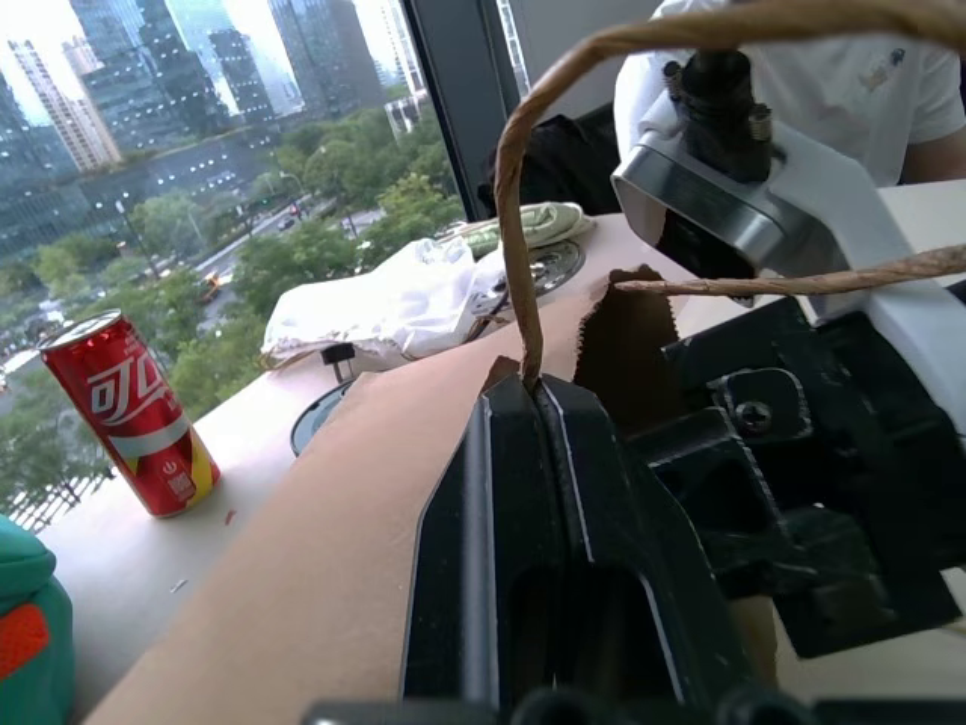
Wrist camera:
What depth does the camera see the red can at in cm? ~41.4cm
What does the red can measure lengthwise in cm? ~15.3cm
